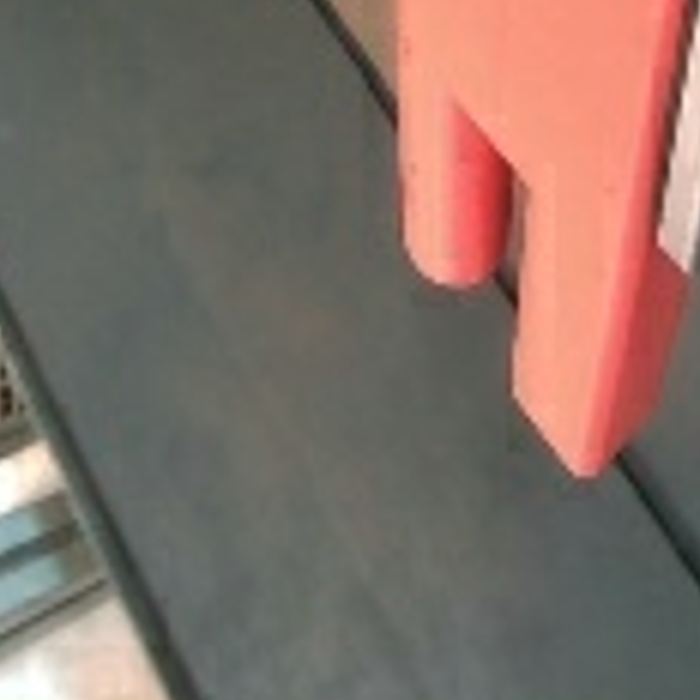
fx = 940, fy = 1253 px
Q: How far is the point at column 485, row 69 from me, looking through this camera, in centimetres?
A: 14.4 centimetres
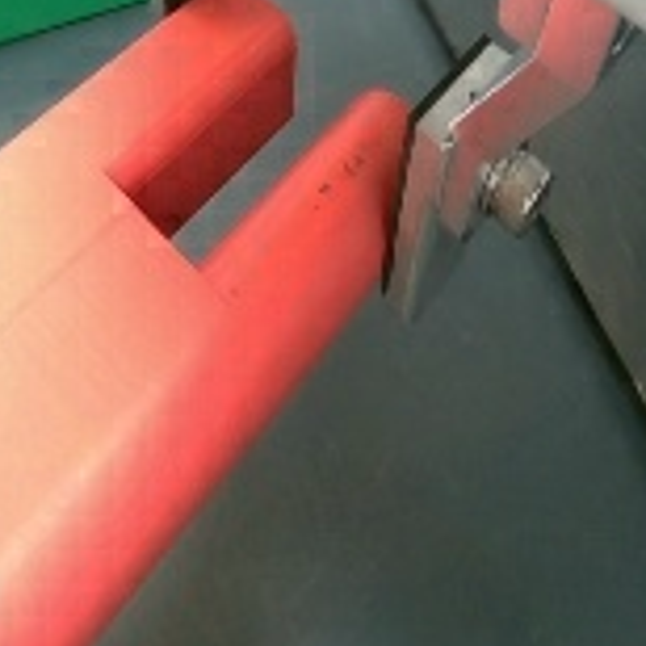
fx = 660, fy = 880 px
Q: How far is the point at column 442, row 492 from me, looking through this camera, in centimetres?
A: 21.9 centimetres
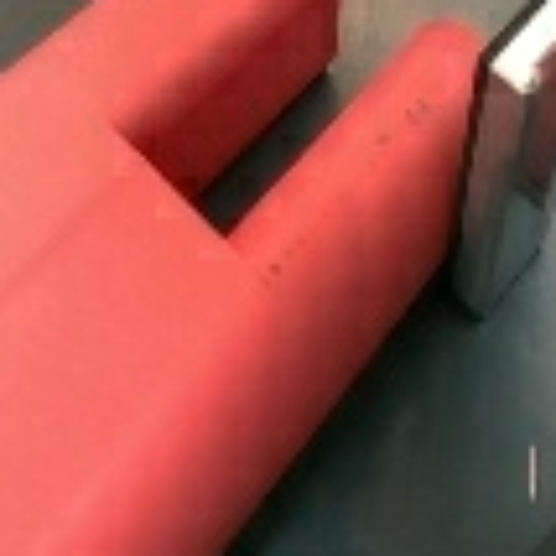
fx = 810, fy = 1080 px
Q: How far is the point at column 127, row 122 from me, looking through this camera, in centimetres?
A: 12.7 centimetres
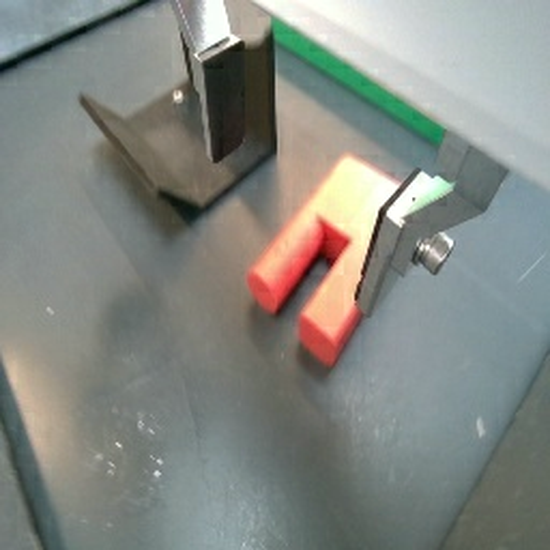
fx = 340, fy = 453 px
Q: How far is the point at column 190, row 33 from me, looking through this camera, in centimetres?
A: 13.8 centimetres
